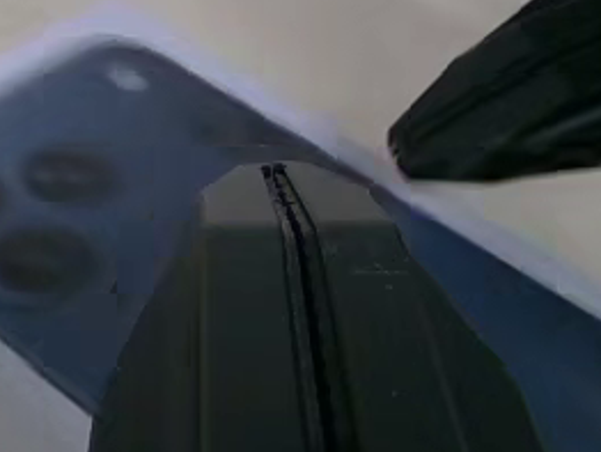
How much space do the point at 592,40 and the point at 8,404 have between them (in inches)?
4.39

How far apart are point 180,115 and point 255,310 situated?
3.52 inches

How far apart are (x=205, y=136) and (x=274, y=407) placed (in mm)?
94

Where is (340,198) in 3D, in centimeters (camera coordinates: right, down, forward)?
(0.4, -0.3, 8.5)

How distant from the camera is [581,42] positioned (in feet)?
0.514

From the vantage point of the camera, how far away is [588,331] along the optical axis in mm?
148

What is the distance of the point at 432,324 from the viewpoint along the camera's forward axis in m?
0.071

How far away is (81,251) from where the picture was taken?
4.98 inches

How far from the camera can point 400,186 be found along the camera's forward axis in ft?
0.525

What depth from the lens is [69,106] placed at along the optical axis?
0.146 m

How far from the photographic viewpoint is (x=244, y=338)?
0.220 feet

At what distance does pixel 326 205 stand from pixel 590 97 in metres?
0.087

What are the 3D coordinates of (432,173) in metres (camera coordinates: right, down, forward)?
(0.024, -0.010, 0.171)

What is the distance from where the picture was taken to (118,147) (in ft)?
0.471
